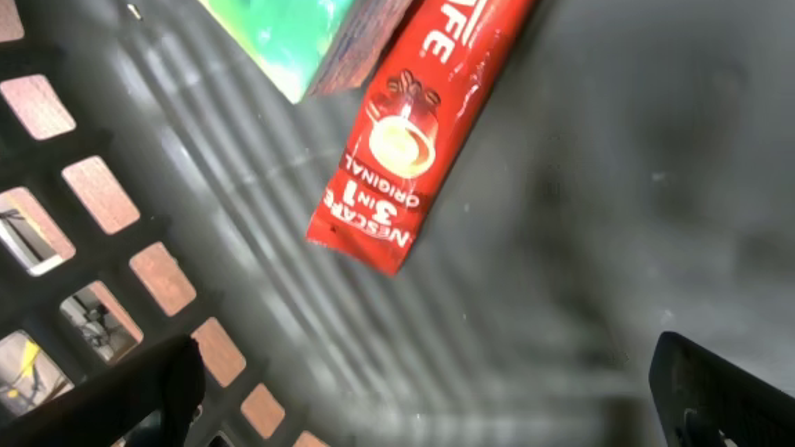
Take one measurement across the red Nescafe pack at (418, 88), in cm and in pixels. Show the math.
Physical size ≈ 2.7 cm
Edge pixels: (380, 69), (475, 117)
Apparent size = √((475 - 380)² + (117 - 69)²) = 106 px
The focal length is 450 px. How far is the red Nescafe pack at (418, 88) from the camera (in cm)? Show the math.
Distance from the camera = focal length × physical size / apparent size = 450 × 2.7 / 106 = 11.5 cm
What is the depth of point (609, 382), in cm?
14.7
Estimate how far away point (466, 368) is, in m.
0.166
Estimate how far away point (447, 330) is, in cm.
16.1
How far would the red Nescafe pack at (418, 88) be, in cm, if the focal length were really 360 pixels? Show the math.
Distance from the camera = focal length × physical size / apparent size = 360 × 2.7 / 106 = 9.2 cm
